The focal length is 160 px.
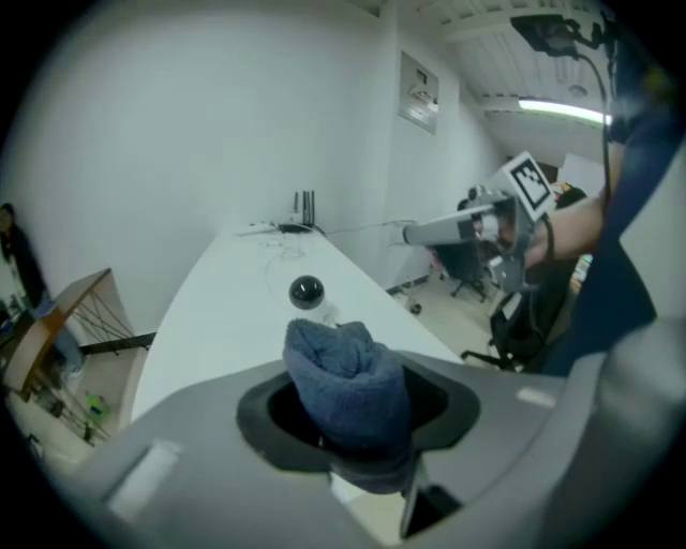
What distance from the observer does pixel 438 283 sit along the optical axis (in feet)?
6.46

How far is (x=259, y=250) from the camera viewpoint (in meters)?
0.61

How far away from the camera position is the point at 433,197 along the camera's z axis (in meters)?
1.32

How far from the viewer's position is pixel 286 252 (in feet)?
1.98

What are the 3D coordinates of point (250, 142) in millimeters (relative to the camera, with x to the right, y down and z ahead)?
(-561, -748, 689)

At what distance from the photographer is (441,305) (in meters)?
1.62

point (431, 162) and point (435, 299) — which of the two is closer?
point (431, 162)

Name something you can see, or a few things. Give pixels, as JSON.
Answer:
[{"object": "blue cloth", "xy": [348, 381]}]

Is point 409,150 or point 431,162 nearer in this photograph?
point 409,150

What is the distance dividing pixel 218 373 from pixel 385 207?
1229 mm

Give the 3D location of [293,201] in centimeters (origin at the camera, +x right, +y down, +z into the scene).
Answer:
(-36.4, -47.3, 98.5)

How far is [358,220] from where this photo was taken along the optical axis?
1.28 m

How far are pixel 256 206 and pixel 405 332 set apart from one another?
1048mm

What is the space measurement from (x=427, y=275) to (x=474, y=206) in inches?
72.59

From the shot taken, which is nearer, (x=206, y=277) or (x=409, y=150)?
(x=206, y=277)

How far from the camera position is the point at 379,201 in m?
1.11

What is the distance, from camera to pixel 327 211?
1132mm

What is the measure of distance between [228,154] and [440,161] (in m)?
1.62
